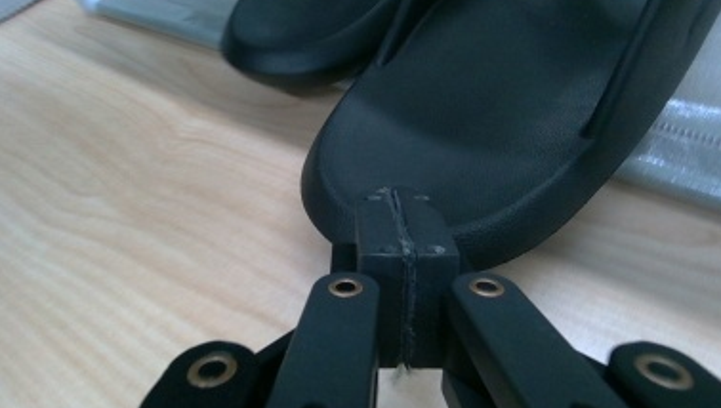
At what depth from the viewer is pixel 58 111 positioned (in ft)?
0.809

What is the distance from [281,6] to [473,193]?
0.461ft

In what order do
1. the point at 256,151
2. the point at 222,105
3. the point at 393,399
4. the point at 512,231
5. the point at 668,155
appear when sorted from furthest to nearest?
the point at 222,105 → the point at 256,151 → the point at 668,155 → the point at 393,399 → the point at 512,231

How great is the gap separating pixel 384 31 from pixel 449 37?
2.8cm

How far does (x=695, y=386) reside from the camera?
5.4cm

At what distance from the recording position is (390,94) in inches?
6.37

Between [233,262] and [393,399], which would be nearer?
[393,399]

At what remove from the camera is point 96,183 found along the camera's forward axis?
20.6cm

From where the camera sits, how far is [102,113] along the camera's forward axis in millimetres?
237

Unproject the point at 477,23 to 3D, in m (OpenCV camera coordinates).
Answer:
(0.048, -0.074, 0.169)

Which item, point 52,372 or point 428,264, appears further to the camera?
point 52,372

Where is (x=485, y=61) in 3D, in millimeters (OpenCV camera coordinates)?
(48, -54, 157)

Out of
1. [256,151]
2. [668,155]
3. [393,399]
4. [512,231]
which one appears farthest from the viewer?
[256,151]

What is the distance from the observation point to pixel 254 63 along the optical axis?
0.181 meters

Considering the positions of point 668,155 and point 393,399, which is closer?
point 393,399

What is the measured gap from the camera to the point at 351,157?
0.453 feet

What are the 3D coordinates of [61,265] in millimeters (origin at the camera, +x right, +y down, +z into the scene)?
(-132, 27, 182)

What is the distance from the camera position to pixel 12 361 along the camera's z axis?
161mm

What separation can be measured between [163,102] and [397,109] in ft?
0.491

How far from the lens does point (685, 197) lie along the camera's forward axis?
14.4cm

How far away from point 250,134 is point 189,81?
0.067m

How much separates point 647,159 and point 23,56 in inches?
15.09

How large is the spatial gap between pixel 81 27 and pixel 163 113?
14.4 cm
